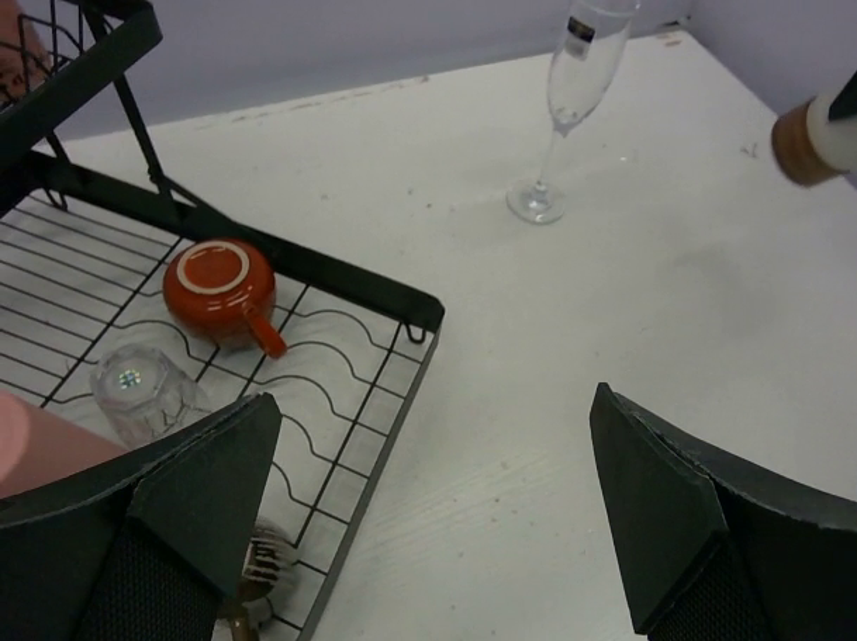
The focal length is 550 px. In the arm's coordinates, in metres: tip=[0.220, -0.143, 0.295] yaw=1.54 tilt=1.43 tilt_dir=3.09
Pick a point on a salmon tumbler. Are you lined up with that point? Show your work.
Salmon tumbler: at (35, 443)
Going straight down, the gripper lands at: (397, 598)
Error right in the image: about -0.185 m
Error up in the image: about 0.046 m
Image right, in the arm's axes = (cos(yaw), sin(yaw)) = (cos(1.54), sin(1.54)) = (0.031, 1.000)
Image up, in the arm's axes = (-sin(yaw), cos(yaw)) = (-1.000, 0.031)
Move = error right * image right + error up * image up = -0.185 * (0.031, 1.000) + 0.046 * (-1.000, 0.031) = (-0.052, -0.184) m
Target = tip + move = (0.220, -0.143) + (-0.052, -0.184) = (0.168, -0.327) m
Length of the move = sqrt((-0.052)^2 + (-0.184)^2) = 0.191 m
Lined up (within 0.02 m)? 0.191 >= 0.02, so no
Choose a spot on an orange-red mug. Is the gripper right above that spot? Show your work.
Orange-red mug: at (218, 288)
Going straight down, the gripper lands at: (397, 598)
Error right in the image: about -0.142 m
Error up in the image: about 0.193 m
Image right, in the arm's axes = (cos(yaw), sin(yaw)) = (cos(1.54), sin(1.54)) = (0.031, 1.000)
Image up, in the arm's axes = (-sin(yaw), cos(yaw)) = (-1.000, 0.031)
Move = error right * image right + error up * image up = -0.142 * (0.031, 1.000) + 0.193 * (-1.000, 0.031) = (-0.197, -0.136) m
Target = tip + move = (0.220, -0.143) + (-0.197, -0.136) = (0.023, -0.279) m
Length of the move = sqrt((-0.197)^2 + (-0.136)^2) = 0.239 m
Lined up (within 0.02 m)? 0.239 >= 0.02, so no
